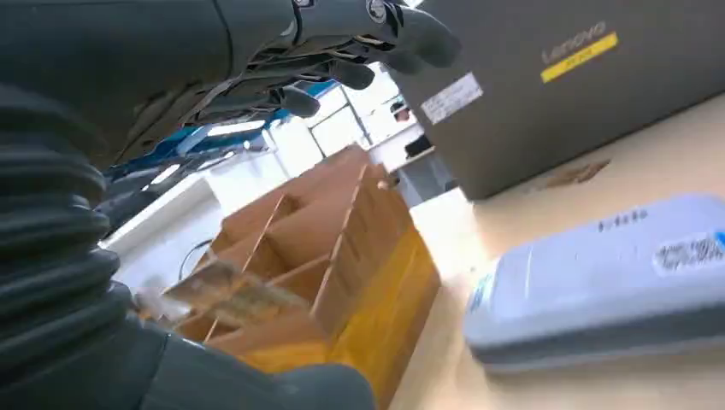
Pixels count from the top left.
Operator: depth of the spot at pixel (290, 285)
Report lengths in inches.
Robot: Maybe 8.8 in.
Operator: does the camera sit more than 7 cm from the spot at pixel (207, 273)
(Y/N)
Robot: Y
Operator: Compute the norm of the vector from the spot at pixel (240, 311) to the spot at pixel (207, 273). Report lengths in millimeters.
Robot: About 35 mm apart.
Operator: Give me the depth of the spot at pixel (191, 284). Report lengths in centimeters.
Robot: It's about 18.0 cm away.
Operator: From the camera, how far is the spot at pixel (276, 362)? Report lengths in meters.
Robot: Somewhere near 0.207 m.
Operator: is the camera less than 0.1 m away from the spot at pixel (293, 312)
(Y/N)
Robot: N
